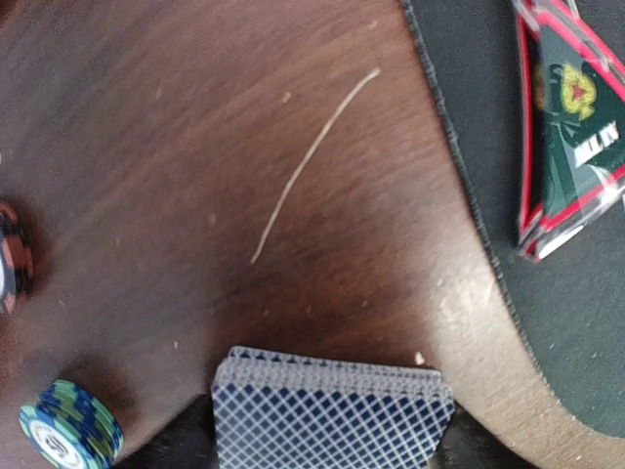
Question: Is the point at (572, 223) nearer to the point the photo was taken from than the point at (121, 442)? Reply YES or NO.
Answer: YES

Question: distance camera the point at (490, 389)
Answer: 92mm

Question: How far does the camera sit from the point at (297, 447)?
Answer: 78mm

Question: Does the point at (529, 411) lie beyond 60mm of the camera? Reply YES or NO.
Answer: YES

